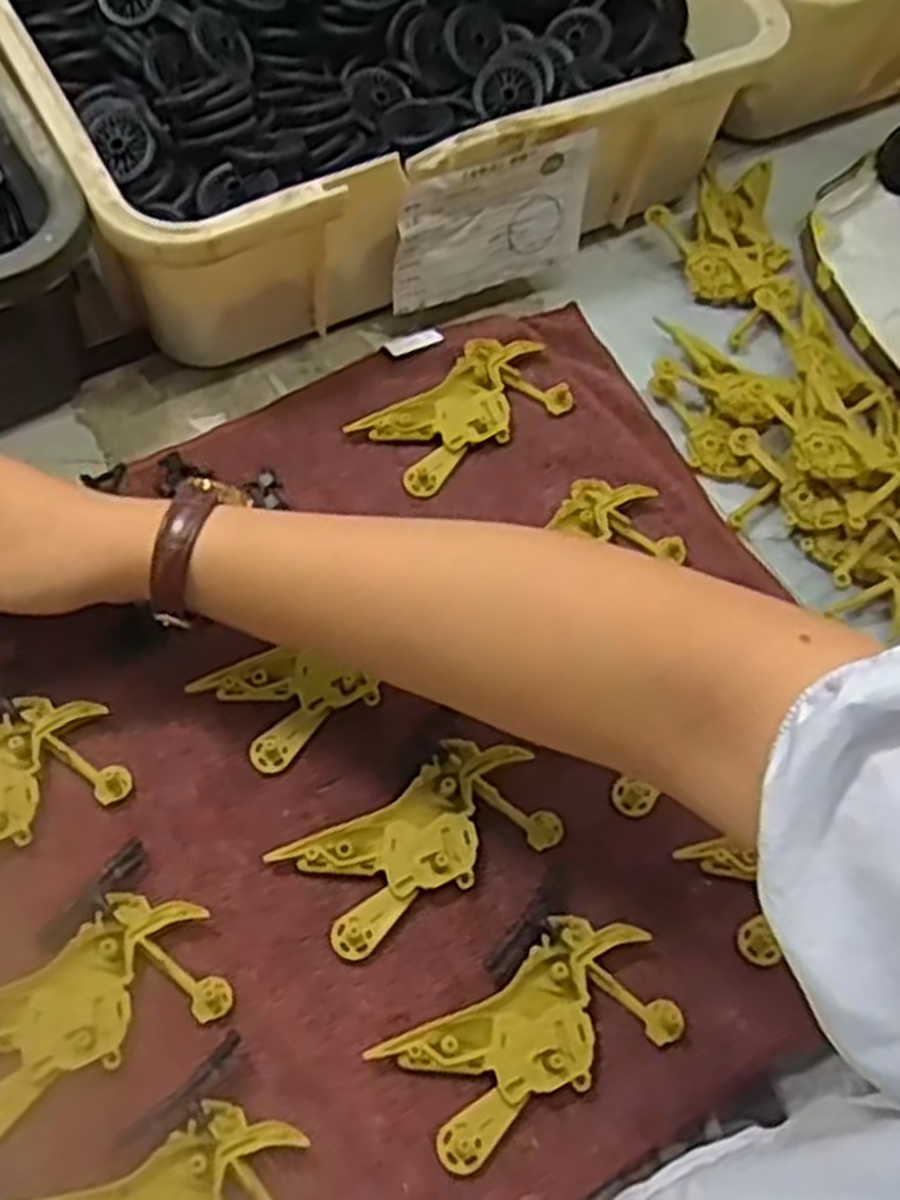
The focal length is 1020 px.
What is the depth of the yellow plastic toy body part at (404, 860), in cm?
39.3
